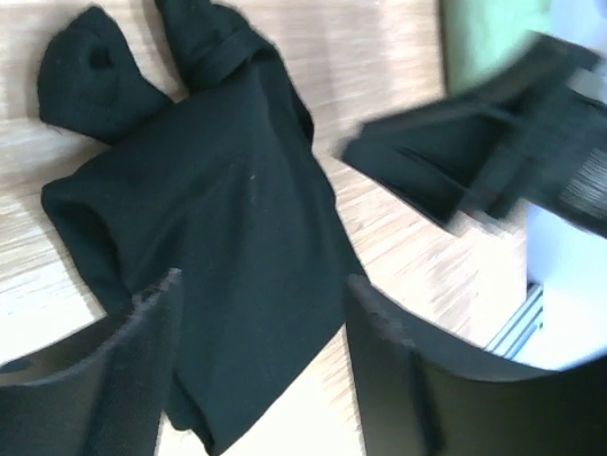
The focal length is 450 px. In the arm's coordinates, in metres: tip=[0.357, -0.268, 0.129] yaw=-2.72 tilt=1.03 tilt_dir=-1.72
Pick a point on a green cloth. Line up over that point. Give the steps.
Green cloth: pixel (491, 17)
Going straight down, the gripper lands at: (142, 255)
Offset right in the image ≈ 0.347 m
Offset up in the image ≈ 0.197 m
Image right, in the arm's axes = (cos(yaw), sin(yaw)) = (cos(-2.72), sin(-2.72)) = (-0.912, -0.409)
Image up, in the arm's axes = (-sin(yaw), cos(yaw)) = (0.409, -0.912)
Move = offset right × image right + offset up × image up = 0.347 × (-0.912, -0.409) + 0.197 × (0.409, -0.912) = (-0.236, -0.322) m
Target = tip + move = (0.357, -0.268) + (-0.236, -0.322) = (0.121, -0.590) m
Length of the move = √((-0.236)² + (-0.322)²) = 0.399 m
Already lined up (within 0.02 m)? 0.399 ≥ 0.02, so no
